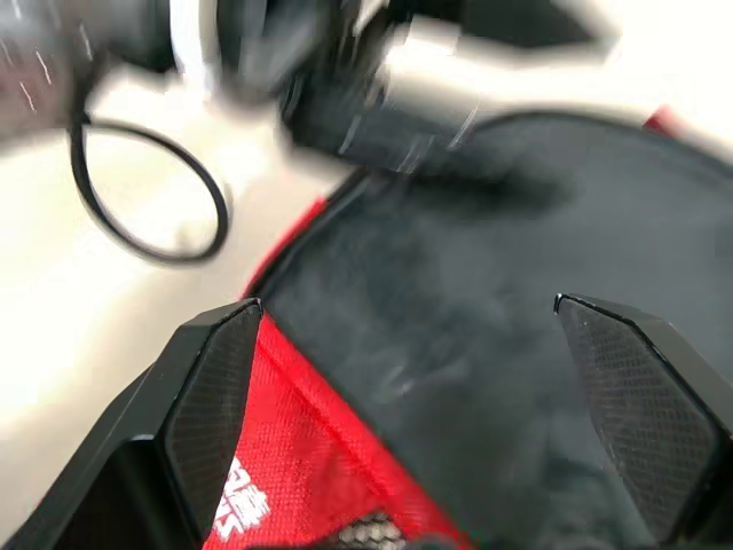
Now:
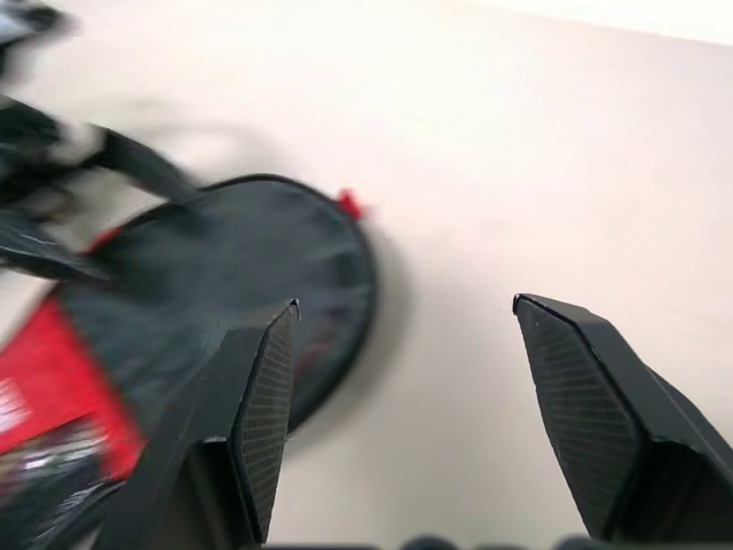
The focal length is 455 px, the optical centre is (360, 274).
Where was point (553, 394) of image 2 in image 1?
on the gripper
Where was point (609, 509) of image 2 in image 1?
on the gripper
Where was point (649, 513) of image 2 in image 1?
on the gripper
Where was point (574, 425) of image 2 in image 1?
on the gripper
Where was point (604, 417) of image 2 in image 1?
on the gripper
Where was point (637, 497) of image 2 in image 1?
on the gripper
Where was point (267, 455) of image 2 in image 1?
on the gripper
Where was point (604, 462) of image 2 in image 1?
on the gripper
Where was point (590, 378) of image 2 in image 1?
on the gripper
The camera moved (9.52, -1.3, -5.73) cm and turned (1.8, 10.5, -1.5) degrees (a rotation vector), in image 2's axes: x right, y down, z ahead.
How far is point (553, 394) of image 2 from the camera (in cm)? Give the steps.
Same point in image 1: it moves with the camera, so can't triangulate
Depth ≈ 8.6 cm
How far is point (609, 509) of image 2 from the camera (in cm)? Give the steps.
Same point in image 1: it moves with the camera, so can't triangulate
Depth ≈ 6.7 cm
